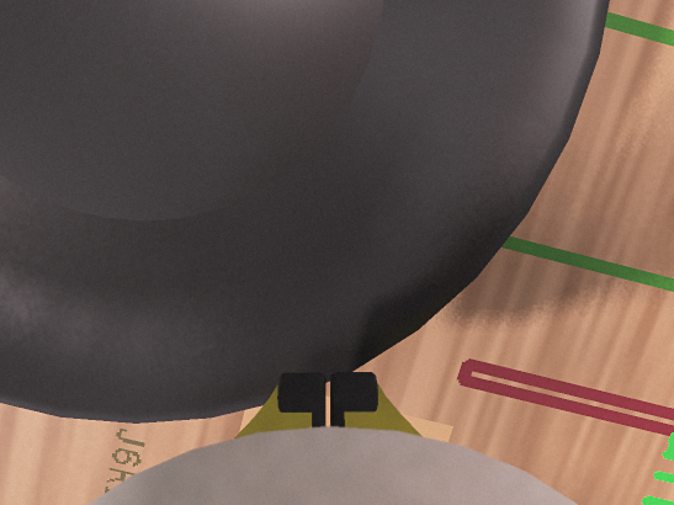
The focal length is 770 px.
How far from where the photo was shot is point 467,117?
0.155m

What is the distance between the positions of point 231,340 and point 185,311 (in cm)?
1.2

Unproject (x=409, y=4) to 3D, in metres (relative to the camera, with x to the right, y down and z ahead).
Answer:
(0.015, -0.050, 0.157)

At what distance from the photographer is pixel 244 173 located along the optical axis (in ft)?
0.552

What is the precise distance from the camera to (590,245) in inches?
6.97

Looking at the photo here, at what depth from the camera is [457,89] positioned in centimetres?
15.5

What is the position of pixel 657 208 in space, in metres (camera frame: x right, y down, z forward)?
(0.073, -0.010, 0.175)

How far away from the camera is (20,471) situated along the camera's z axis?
19.3 cm

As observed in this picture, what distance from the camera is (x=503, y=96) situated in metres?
0.151

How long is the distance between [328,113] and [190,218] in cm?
3.8

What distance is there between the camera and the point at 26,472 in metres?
0.193

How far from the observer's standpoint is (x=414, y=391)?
0.187 meters

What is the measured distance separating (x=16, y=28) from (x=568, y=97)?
0.113 metres

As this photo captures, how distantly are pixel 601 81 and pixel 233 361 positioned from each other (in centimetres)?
10.0

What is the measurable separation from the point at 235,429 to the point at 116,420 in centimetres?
3.5

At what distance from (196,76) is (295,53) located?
21 mm

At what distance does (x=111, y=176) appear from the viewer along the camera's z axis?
168 millimetres

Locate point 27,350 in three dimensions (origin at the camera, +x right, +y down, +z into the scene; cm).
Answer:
(-6.6, 2.1, 16.4)
